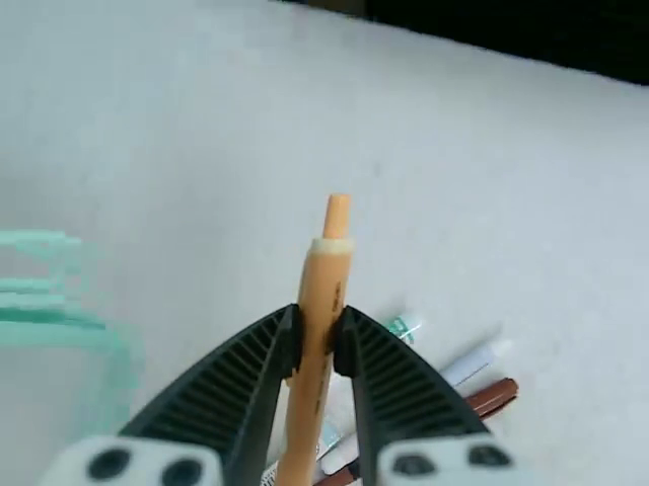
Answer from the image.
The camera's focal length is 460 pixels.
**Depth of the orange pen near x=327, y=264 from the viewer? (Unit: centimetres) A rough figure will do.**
14 cm

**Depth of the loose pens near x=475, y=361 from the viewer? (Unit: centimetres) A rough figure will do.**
29 cm

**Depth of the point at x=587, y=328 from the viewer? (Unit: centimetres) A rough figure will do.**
30 cm

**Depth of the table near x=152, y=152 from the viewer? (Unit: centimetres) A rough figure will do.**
36 cm

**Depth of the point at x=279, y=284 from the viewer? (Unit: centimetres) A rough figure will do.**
32 cm

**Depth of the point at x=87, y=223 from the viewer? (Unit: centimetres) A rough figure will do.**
35 cm

